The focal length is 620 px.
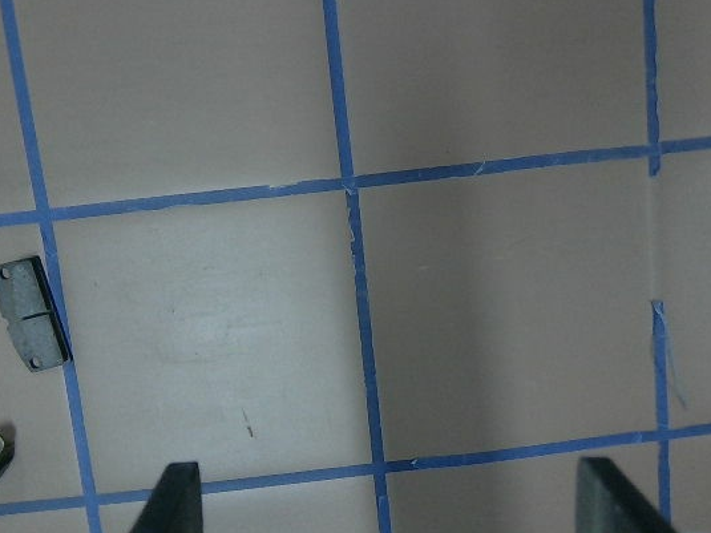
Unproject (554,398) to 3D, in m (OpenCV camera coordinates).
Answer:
(0.165, 0.109, 0.520)

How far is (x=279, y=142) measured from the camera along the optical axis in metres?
0.473

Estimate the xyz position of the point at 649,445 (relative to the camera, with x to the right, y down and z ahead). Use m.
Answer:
(0.247, 0.151, 0.531)

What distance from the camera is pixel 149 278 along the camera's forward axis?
0.483 metres

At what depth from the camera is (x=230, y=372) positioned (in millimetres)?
500

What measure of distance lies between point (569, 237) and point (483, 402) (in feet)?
0.498

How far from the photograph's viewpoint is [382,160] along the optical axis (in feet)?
1.576

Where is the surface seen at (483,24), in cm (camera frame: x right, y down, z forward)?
(9.7, -18.5, 46.9)

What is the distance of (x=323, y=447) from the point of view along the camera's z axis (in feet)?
1.687

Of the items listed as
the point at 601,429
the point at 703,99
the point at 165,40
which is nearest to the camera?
the point at 165,40

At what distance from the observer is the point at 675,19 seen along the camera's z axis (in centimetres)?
47.8

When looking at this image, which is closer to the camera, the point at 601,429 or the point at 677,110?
the point at 677,110

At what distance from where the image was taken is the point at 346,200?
0.483 metres

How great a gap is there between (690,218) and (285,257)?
0.327 meters

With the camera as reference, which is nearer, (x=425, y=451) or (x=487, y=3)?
(x=487, y=3)

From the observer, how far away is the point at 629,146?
1.610ft

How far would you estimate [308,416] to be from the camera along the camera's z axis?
1.671 ft

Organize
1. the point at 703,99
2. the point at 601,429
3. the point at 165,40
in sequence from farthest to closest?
the point at 601,429
the point at 703,99
the point at 165,40

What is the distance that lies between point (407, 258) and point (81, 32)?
0.991ft

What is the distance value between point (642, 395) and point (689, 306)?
0.083 meters

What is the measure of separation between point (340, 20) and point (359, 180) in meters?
0.121

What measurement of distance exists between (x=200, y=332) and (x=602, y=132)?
14.03 inches
